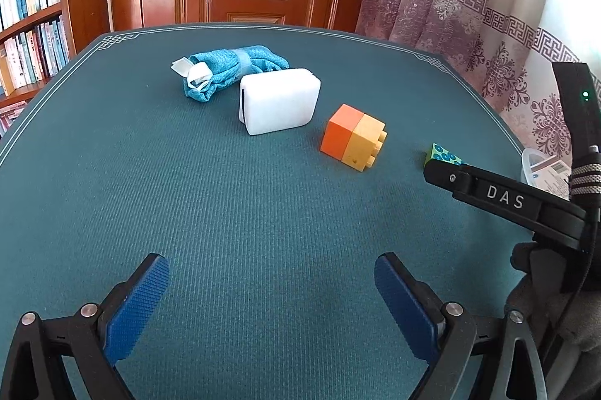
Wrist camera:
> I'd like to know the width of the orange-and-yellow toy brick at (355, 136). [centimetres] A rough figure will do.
4 cm.
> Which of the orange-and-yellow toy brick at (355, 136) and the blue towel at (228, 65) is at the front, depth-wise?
The orange-and-yellow toy brick.
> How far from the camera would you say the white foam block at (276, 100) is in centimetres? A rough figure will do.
18 cm.
